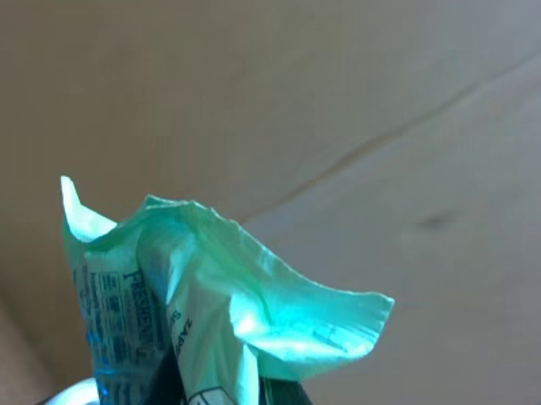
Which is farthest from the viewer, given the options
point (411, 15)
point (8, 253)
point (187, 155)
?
point (8, 253)

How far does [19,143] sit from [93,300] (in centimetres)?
18.5

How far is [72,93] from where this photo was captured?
22.8cm

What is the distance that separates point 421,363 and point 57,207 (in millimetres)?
210

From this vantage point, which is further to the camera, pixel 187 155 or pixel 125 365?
pixel 187 155

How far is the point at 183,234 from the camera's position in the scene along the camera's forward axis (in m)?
0.090

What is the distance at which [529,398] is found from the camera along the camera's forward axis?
0.220m

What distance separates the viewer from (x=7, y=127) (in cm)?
23.6

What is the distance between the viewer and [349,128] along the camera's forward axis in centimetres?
21.3

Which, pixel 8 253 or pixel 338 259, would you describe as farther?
pixel 8 253

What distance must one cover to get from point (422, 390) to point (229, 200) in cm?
13.5

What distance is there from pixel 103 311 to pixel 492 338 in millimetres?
193

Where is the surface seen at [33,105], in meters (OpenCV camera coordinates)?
(-0.133, -0.054, 0.232)

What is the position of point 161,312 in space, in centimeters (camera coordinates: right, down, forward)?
(-2.2, 2.2, 8.8)

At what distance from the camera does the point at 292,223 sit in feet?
0.730

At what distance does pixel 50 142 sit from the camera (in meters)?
0.233

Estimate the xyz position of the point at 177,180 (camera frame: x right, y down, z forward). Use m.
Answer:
(-0.049, -0.012, 0.227)

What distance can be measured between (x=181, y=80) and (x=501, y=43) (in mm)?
146

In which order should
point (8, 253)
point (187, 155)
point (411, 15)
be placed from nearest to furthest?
point (411, 15)
point (187, 155)
point (8, 253)

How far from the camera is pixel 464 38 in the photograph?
0.661ft

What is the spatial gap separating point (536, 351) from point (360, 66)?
0.156 meters

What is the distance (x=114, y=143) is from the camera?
22.9cm

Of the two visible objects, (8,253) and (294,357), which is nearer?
(294,357)
